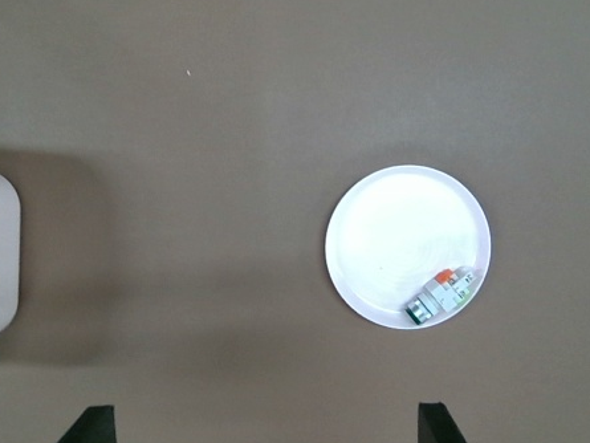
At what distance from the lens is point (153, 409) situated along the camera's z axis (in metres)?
0.62

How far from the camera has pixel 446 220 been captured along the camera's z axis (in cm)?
59.2

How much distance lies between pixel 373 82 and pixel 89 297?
420 millimetres

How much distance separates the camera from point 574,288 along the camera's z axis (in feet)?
1.94

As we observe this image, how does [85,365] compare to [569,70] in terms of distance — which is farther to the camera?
[85,365]

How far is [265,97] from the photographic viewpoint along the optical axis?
594mm

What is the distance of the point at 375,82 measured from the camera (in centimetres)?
58.7

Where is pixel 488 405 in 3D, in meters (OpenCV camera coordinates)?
(0.231, 0.219, 0.604)

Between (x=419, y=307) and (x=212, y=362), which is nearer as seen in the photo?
(x=419, y=307)

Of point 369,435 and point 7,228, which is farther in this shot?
point 369,435

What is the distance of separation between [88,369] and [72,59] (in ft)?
1.22

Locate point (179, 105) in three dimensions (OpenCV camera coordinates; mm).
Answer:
(-134, -135, 599)

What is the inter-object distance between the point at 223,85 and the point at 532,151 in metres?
0.36

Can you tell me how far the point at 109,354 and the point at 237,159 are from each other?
0.927 feet

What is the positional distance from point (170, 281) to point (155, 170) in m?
0.13

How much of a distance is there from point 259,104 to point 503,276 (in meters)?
0.35

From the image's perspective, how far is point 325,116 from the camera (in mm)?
592

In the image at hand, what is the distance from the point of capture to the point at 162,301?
2.013 ft

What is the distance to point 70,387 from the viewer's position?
2.050 ft

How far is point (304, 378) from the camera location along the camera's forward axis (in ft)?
2.01

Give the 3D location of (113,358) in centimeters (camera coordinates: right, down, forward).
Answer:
(-22.0, 16.6, 62.0)
